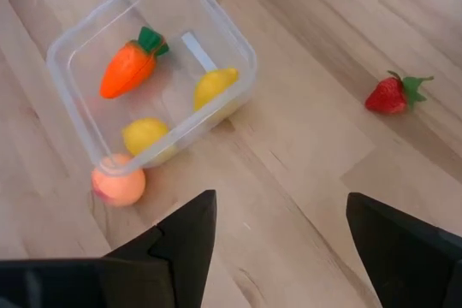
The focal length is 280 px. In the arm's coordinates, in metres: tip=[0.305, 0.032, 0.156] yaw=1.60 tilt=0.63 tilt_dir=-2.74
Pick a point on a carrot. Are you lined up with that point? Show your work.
Carrot: at (127, 68)
Where the gripper would land if lowered straight down: (309, 212)
Error right in the picture ≈ -0.178 m
Error up in the picture ≈ 0.148 m
Picture right, in the arm's axes = (cos(yaw), sin(yaw)) = (cos(1.60), sin(1.60)) = (-0.029, 1.000)
Picture up, in the arm's axes = (-sin(yaw), cos(yaw)) = (-1.000, -0.029)
Move = error right × picture right + error up × picture up = -0.178 × (-0.029, 1.000) + 0.148 × (-1.000, -0.029) = (-0.143, -0.182) m
Target = tip + move = (0.305, 0.032) + (-0.143, -0.182) = (0.162, -0.150) m
Length of the move = √((-0.143)² + (-0.182)²) = 0.231 m
Lined up (within 0.02 m)? 0.231 ≥ 0.02, so no
